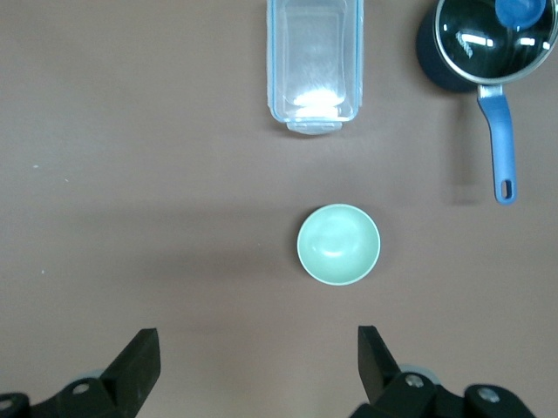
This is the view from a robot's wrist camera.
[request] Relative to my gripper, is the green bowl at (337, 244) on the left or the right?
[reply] Right, no doubt.
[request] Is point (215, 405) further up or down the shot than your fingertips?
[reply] In the shot, point (215, 405) appears further down.
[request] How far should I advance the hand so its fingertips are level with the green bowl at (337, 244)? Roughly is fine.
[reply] Looks like 42 centimeters.
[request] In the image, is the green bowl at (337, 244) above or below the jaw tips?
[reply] The green bowl at (337, 244) appears above the jaw tips in the image.
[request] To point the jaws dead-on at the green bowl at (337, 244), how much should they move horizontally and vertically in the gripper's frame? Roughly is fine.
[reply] Shift 11 centimeters right and 5 centimeters down.
